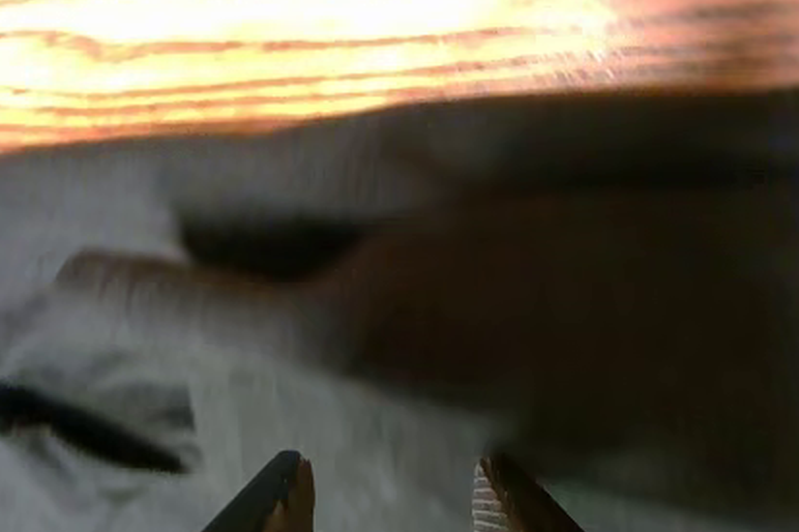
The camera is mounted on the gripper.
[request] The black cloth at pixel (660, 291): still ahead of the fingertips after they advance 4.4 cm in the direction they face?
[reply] no
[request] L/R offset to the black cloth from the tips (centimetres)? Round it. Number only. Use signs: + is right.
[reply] 5
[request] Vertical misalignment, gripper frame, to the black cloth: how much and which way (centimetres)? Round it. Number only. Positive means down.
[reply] -2
